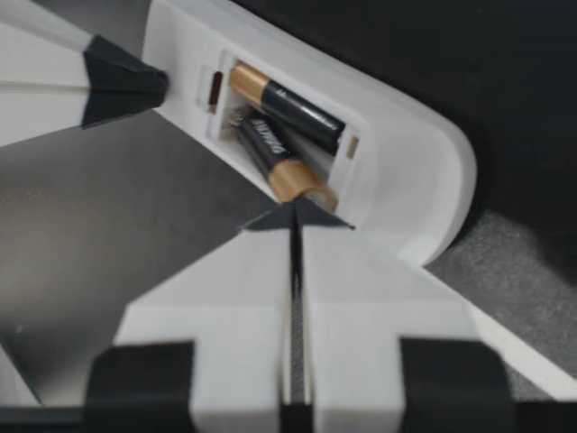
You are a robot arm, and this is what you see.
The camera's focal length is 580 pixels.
- Compute the depth of the surface at <370, 50> in camera coordinates. Use a full sentence.
- Seen from the camera, the surface at <370, 50> lies at a depth of 7.0 in.
- does the surface at <42, 289> sit closer to the lens than the surface at <269, 178> does
- No
- Quick one: the surface at <145, 179> or the surface at <69, 89>, which is farther out from the camera? Use a full sentence.
- Between the surface at <69, 89> and the surface at <145, 179>, the object deeper in the scene is the surface at <145, 179>.
- What distance separates the surface at <145, 179> from the surface at <269, 178>? Use a full sentence.
- From the surface at <145, 179> to the surface at <269, 178> it is 4.9 in.
- What distance separates the surface at <443, 54> from the camera? Use a full sentence.
- The surface at <443, 54> lies at roughly 6.3 in from the camera.
- Are the camera and the surface at <16, 54> more than 3 in apart?
- Yes
